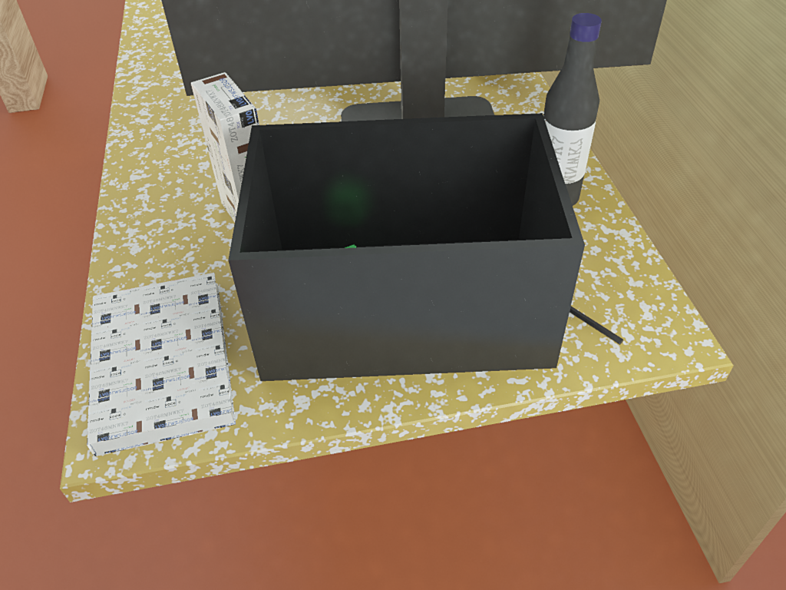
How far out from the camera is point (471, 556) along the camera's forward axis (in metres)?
1.247

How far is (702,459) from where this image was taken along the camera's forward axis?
1193mm

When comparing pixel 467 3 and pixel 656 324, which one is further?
pixel 467 3

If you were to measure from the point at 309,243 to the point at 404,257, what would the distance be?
26.6 centimetres

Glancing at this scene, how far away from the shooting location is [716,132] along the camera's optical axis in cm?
101.0

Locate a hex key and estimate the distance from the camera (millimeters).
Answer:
(596, 326), 756 millimeters

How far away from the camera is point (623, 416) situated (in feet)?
4.706

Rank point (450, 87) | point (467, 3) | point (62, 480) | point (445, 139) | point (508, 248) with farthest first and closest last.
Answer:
point (450, 87), point (467, 3), point (445, 139), point (62, 480), point (508, 248)

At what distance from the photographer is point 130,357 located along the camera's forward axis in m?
0.722

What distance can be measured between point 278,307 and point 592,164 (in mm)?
518

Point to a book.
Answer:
[157,365]

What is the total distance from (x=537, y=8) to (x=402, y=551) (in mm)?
900

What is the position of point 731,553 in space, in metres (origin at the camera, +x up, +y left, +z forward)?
(-0.414, -0.543, 1.149)

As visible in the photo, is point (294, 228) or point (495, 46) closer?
point (294, 228)

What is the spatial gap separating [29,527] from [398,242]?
0.942 meters

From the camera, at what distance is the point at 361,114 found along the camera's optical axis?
1.035 m

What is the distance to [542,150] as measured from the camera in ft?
2.325

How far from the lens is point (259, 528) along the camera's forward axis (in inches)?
50.85

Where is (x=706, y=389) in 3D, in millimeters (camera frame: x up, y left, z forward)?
(-150, -501, 1146)
